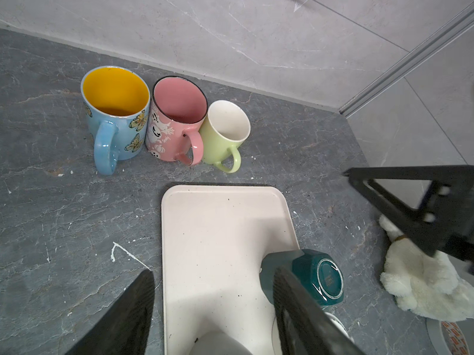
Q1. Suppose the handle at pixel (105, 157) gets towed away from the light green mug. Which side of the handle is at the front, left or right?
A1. left

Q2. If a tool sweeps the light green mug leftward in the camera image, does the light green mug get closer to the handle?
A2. yes

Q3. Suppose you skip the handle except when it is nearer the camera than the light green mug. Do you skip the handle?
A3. no

